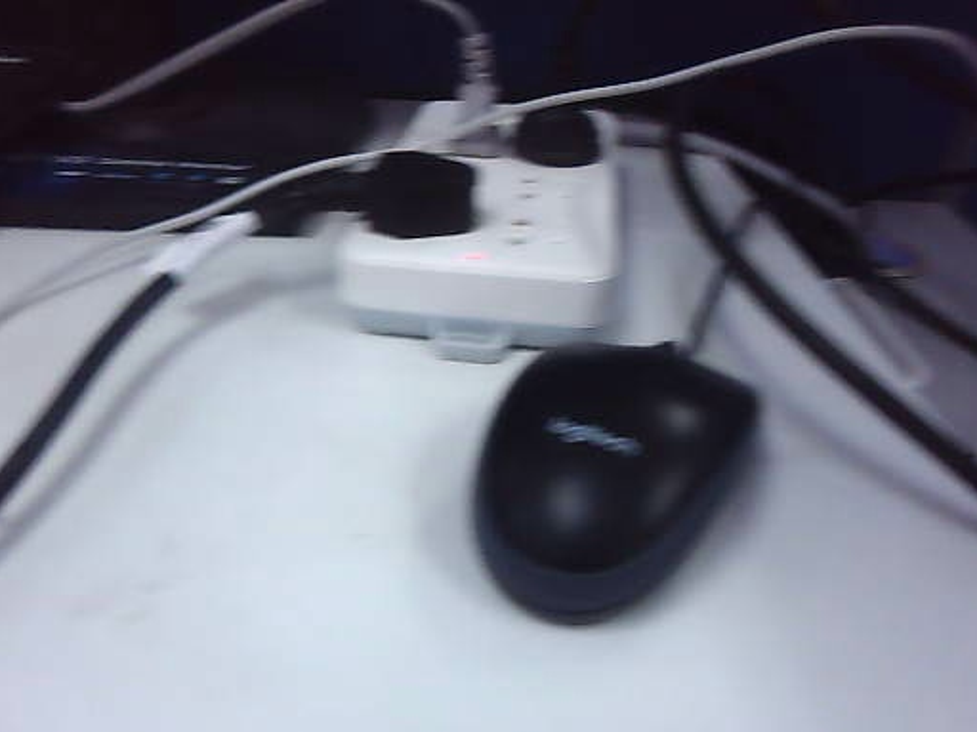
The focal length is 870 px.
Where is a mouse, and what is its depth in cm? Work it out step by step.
Location: (615, 477)
Opposite edges: (503, 399), (695, 544)
Apparent size = √((695 - 503)² + (544 - 399)²) = 241 px
Real size ≈ 5.9 cm
Distance from the camera = focal length × real size / apparent size = 870 × 5.9 / 241 = 21.3 cm
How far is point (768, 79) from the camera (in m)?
0.531
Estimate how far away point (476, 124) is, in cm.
35.9
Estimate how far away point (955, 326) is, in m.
0.382
